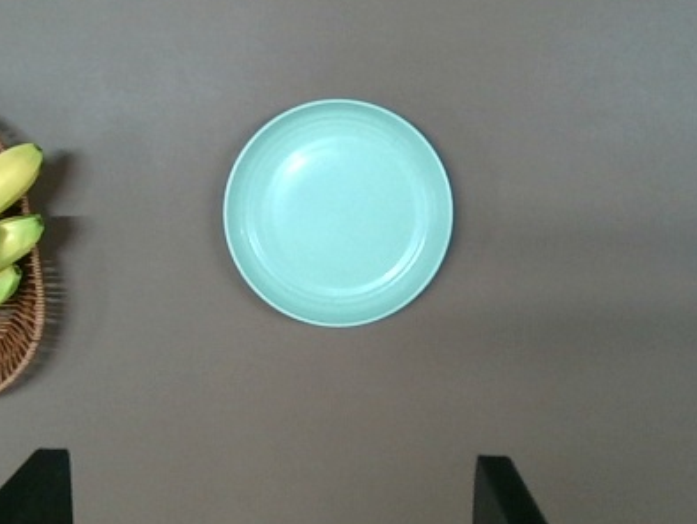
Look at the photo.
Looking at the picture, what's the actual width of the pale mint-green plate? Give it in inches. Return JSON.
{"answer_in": 8}

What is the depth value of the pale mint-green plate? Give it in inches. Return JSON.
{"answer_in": 24}

